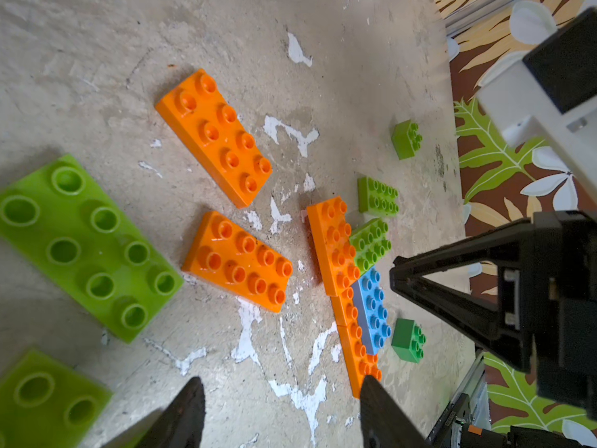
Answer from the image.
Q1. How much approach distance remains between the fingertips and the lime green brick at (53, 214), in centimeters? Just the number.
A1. 2.3

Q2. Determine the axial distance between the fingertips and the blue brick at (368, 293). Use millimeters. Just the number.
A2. 120

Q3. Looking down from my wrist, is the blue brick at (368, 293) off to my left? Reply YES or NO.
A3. NO

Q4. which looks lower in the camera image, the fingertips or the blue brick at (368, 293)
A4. the fingertips

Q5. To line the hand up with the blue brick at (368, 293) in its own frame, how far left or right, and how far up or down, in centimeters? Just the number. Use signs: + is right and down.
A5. [6.9, 5.3]

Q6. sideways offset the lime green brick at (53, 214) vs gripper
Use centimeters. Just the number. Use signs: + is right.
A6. -7.8

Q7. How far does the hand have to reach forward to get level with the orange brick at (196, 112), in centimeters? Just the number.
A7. 8.3

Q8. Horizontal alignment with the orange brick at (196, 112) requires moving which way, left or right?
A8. left

